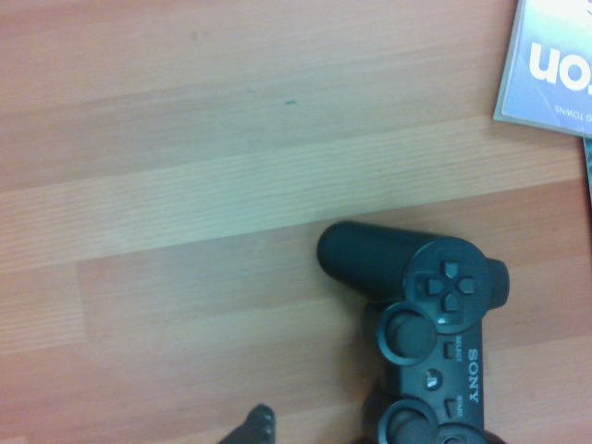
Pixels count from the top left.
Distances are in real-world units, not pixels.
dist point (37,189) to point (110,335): 9 cm.
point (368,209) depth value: 31 cm.
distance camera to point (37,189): 30 cm.
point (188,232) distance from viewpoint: 31 cm.
